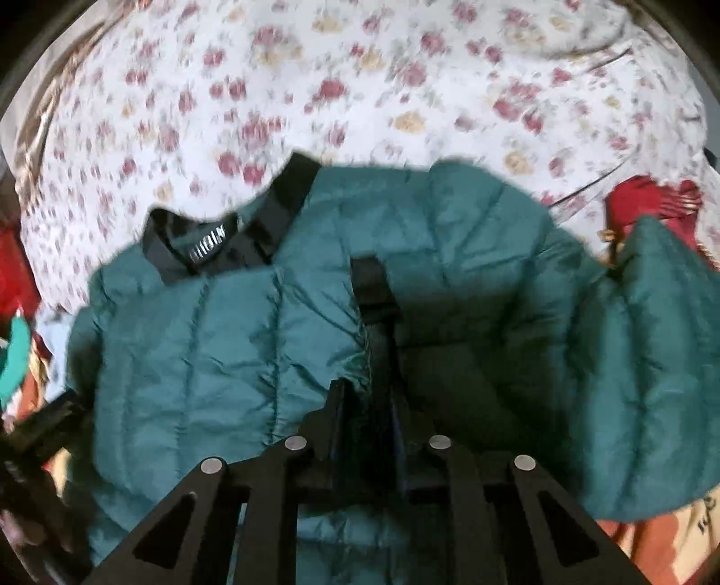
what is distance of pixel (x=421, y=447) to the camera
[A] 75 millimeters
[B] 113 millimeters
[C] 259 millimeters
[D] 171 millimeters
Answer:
A
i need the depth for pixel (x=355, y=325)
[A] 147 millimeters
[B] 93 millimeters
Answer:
A
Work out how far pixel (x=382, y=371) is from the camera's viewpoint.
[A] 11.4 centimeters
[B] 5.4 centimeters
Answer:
A
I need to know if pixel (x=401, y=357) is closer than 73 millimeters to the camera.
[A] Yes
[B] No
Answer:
B
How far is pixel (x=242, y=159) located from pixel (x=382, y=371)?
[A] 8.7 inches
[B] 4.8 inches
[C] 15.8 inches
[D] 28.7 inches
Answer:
A
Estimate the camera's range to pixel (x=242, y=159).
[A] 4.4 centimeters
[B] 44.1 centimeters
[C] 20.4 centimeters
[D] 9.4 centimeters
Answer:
C
